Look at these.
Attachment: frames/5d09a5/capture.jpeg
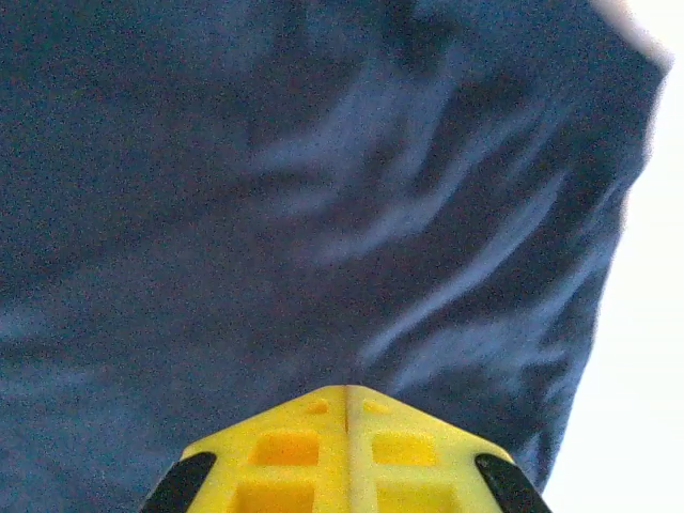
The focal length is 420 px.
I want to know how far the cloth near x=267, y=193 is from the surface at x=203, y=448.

Around 4.8 in

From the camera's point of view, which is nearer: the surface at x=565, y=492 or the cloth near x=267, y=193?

The cloth near x=267, y=193

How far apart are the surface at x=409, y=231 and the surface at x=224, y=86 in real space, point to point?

Around 3.6 in

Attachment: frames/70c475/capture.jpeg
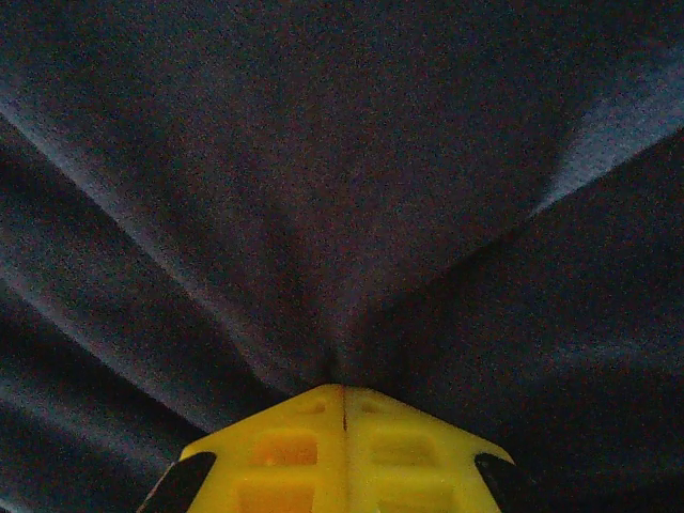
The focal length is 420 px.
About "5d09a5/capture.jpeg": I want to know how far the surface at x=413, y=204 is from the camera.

Around 6.6 in

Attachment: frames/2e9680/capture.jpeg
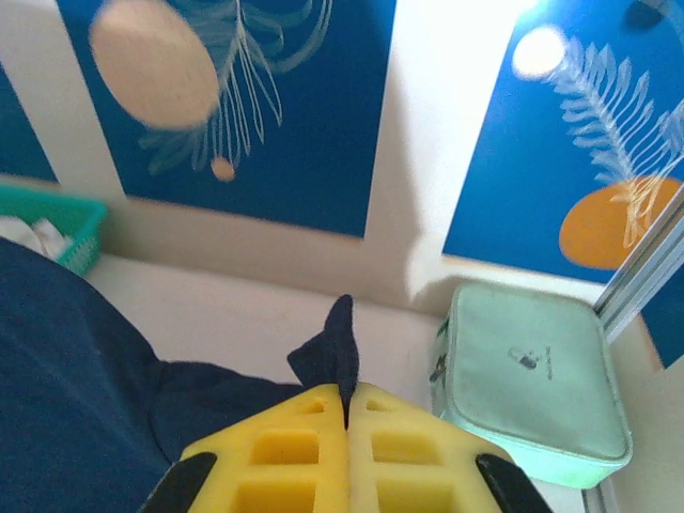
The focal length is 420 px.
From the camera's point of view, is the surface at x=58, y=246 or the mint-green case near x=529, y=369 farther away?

The surface at x=58, y=246

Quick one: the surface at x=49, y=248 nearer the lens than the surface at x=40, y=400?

No

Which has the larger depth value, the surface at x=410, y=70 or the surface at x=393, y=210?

The surface at x=393, y=210

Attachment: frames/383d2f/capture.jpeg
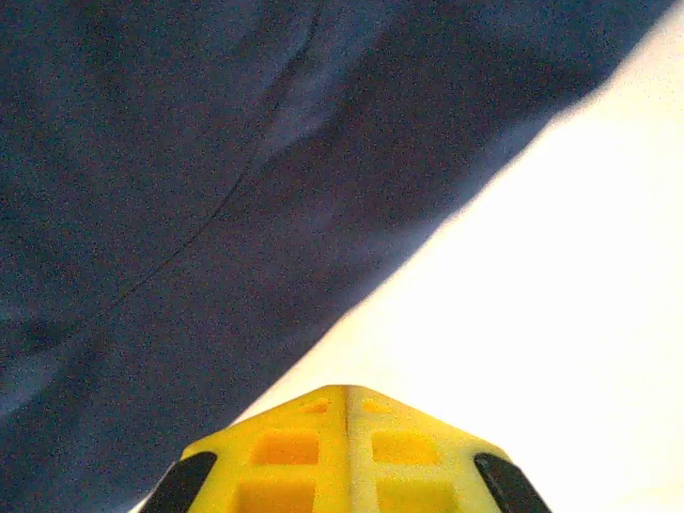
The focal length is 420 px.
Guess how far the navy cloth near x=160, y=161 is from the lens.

Around 6.7 in

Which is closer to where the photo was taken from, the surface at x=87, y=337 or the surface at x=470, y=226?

The surface at x=470, y=226

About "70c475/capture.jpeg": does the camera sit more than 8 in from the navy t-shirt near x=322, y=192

No

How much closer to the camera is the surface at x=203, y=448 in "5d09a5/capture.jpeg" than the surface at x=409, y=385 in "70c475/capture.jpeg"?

1.0 in

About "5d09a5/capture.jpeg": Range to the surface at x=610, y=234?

Around 6.4 in

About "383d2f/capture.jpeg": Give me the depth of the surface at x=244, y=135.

Around 6.3 in

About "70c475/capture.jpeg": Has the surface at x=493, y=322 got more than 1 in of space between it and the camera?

Yes

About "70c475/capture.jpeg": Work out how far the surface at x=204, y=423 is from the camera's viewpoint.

Around 4.1 in

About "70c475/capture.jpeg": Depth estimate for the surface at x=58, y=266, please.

Around 3.8 in

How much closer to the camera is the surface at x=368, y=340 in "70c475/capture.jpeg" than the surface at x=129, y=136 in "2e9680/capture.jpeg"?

21.3 in

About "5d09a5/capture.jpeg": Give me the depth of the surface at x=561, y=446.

Around 7.7 in

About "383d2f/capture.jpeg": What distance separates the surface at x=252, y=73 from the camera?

Around 6.1 in

